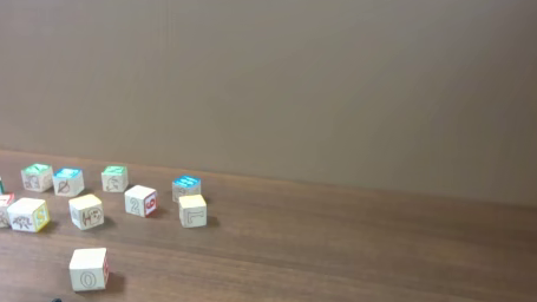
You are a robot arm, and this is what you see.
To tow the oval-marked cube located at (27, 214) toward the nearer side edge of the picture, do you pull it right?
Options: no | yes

no

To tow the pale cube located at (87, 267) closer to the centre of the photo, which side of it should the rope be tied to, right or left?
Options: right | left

right

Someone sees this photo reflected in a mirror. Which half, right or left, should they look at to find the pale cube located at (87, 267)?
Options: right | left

right

